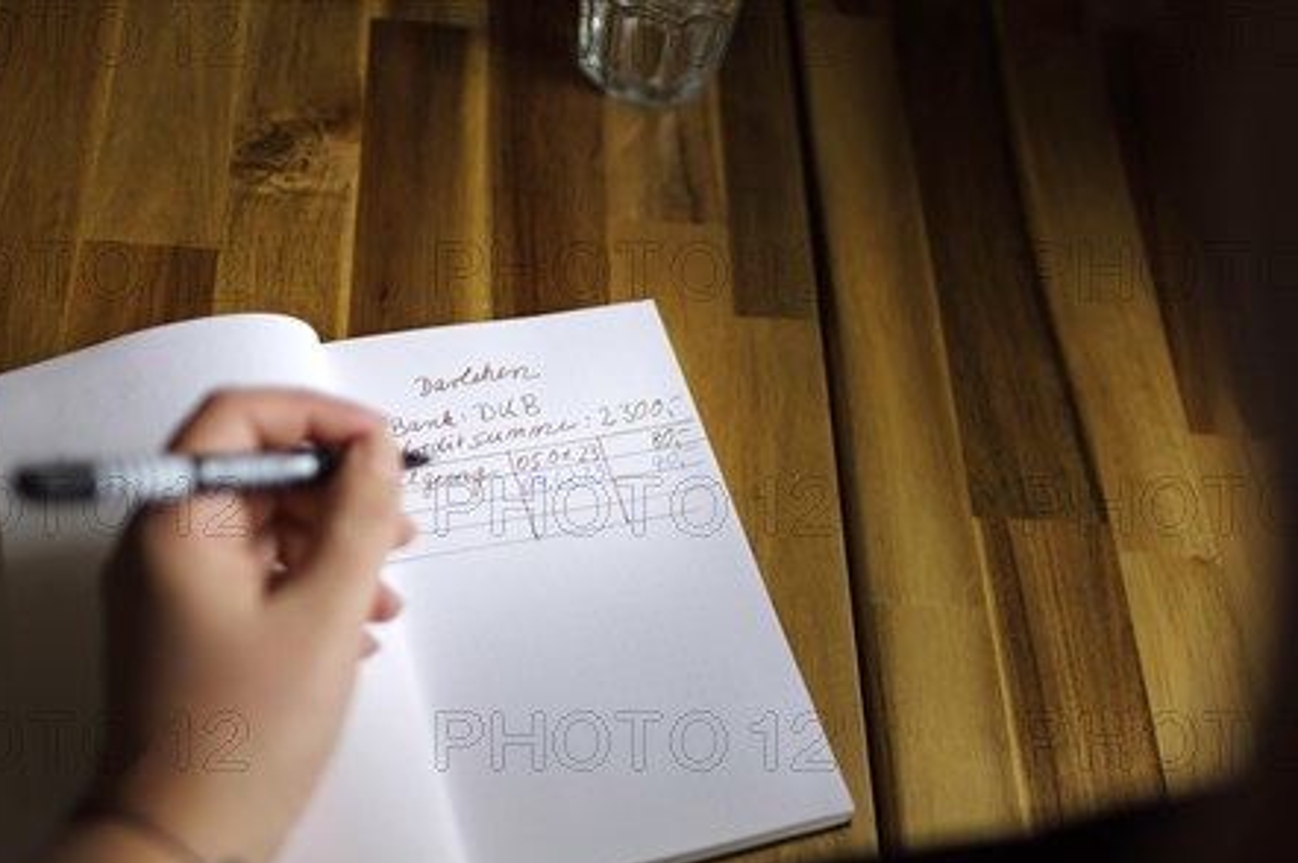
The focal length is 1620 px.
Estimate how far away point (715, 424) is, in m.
0.600
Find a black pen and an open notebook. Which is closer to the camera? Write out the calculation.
Black pen: at (180, 474), depth ≈ 46.5 cm
Open notebook: at (491, 656), depth ≈ 52.8 cm
Comparison: 46.5 < 52.8
Closer to the camera: black pen
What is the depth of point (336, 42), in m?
0.685
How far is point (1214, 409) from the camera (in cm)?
63.9
